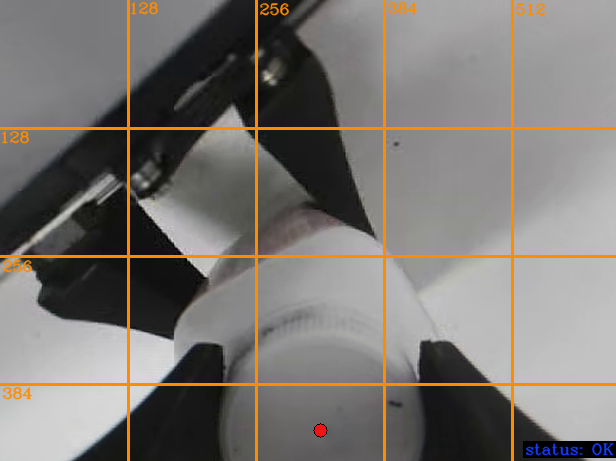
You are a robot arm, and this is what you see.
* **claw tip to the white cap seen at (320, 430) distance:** 0.013 m
